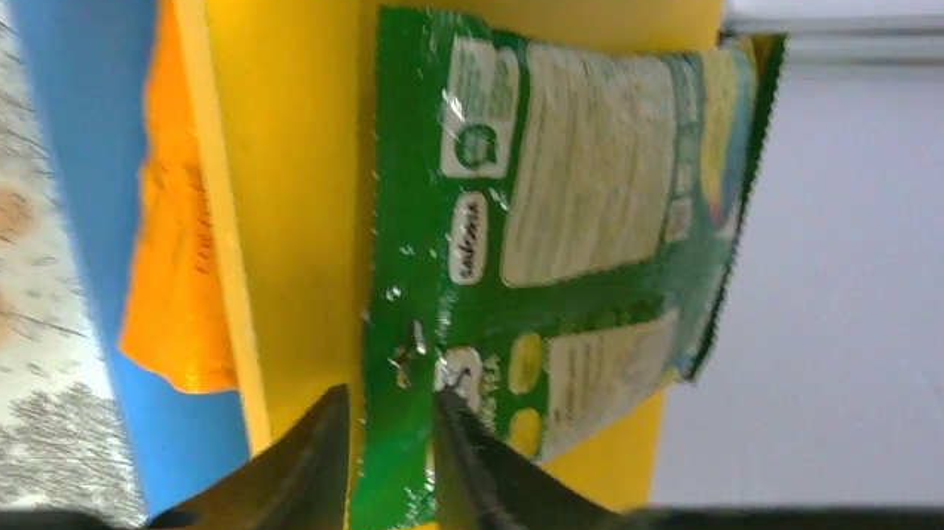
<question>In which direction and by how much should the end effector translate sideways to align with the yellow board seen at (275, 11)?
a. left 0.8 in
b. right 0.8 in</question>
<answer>a</answer>
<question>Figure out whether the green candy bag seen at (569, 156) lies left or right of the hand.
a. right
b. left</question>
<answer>a</answer>
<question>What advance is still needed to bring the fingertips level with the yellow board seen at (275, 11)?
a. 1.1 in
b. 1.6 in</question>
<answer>b</answer>
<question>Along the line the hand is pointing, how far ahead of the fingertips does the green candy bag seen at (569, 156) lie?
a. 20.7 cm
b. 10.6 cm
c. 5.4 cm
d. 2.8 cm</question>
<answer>c</answer>
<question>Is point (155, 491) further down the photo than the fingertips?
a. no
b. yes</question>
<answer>b</answer>
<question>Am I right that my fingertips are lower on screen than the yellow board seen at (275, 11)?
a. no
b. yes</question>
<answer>b</answer>
